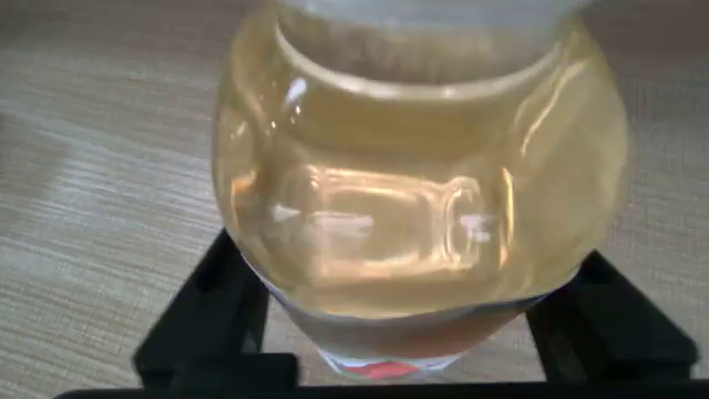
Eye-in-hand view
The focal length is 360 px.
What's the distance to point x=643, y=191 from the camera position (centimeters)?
19.5 centimeters.
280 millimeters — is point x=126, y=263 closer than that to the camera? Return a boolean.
True
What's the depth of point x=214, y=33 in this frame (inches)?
10.4 inches.
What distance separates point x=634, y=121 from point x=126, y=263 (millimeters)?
306 millimeters.
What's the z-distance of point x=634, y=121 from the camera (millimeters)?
210 millimeters.
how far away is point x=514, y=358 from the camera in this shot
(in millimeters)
171 millimeters.
